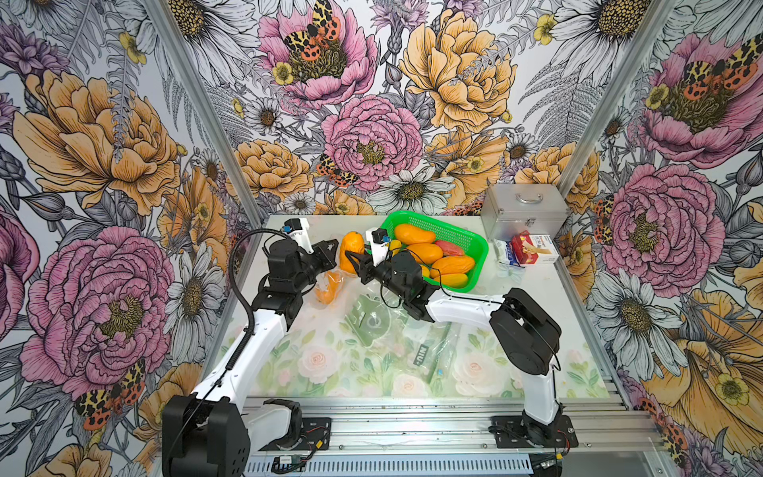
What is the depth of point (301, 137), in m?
0.997
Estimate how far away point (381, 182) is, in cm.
114.4
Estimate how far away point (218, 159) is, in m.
1.001
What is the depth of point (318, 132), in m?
0.983
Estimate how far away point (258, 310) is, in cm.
56.2
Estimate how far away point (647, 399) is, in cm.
79.3
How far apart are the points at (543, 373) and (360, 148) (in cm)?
83.8
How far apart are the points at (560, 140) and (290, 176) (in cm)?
95.3
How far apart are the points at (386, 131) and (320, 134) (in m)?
0.216
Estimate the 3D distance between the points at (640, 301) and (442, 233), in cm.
60.4
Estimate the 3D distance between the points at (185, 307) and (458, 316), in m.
0.741
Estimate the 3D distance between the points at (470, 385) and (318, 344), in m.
0.452
